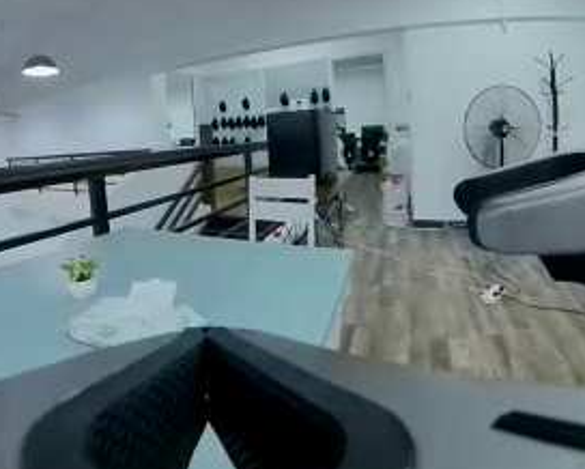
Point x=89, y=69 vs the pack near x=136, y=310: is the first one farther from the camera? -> Yes.
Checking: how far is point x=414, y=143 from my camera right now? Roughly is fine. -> 3.4 m.
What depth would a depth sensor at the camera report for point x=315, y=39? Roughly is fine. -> 3.2 m.
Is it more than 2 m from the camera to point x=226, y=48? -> Yes.
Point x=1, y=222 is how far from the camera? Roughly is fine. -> 4.7 m.
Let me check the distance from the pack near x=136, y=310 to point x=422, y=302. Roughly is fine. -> 2.0 m.
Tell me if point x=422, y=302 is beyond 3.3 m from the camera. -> No.
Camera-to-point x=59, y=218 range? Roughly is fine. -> 4.5 m.
